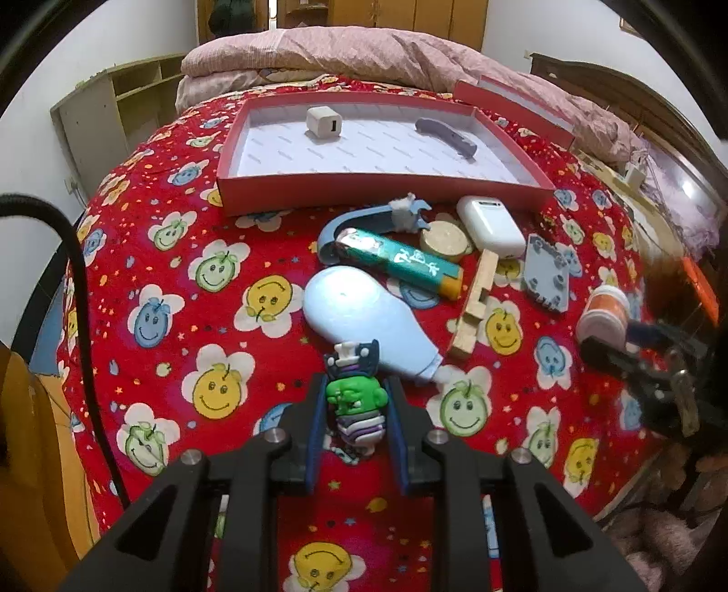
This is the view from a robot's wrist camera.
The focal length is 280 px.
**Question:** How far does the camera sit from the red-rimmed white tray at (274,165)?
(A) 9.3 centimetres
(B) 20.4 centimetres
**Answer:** B

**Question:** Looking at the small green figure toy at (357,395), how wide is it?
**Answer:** 2.3 centimetres

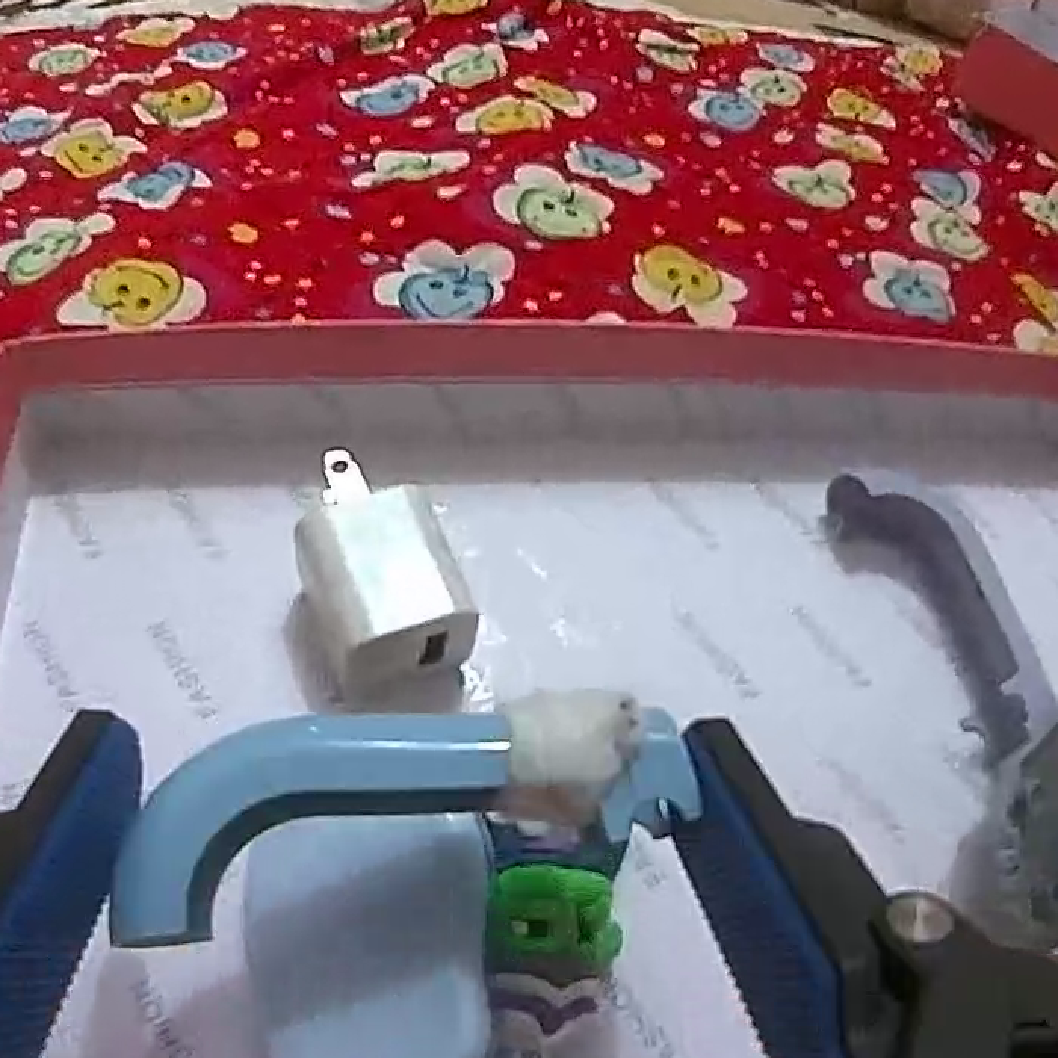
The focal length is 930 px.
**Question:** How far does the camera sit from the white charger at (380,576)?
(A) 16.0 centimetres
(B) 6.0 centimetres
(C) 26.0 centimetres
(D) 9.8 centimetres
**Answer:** A

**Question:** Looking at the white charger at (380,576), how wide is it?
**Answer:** 2.7 centimetres

